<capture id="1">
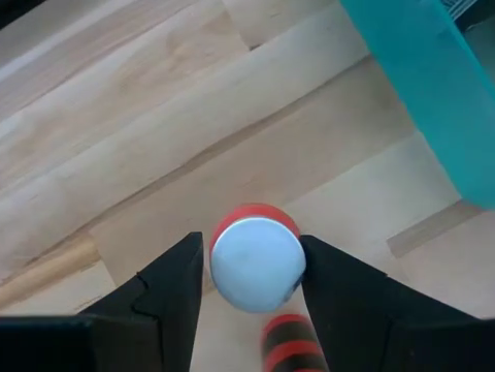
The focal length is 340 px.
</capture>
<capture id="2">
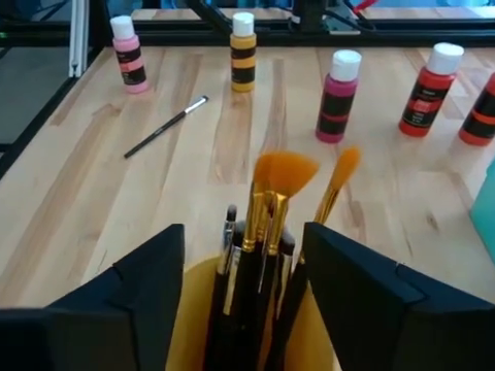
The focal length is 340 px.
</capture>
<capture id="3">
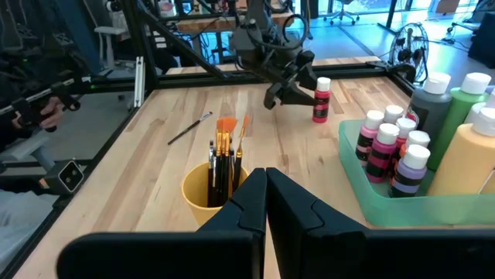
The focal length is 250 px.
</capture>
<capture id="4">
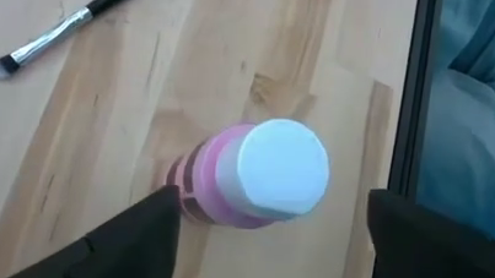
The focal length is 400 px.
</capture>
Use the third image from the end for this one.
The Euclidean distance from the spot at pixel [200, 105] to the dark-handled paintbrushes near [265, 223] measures 13.1 inches.
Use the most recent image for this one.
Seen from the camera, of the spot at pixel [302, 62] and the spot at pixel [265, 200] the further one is the spot at pixel [302, 62].
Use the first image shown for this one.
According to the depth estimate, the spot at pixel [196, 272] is 3.5 inches from the camera.
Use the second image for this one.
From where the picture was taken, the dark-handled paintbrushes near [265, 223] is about 6.0 inches away.
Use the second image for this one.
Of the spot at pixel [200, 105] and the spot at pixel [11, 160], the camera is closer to the spot at pixel [11, 160].
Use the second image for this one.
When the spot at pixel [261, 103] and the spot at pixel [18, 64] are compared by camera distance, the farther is the spot at pixel [18, 64].
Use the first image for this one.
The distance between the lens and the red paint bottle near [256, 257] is 3.7 inches.
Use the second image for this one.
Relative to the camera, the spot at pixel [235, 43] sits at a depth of 16.8 inches.
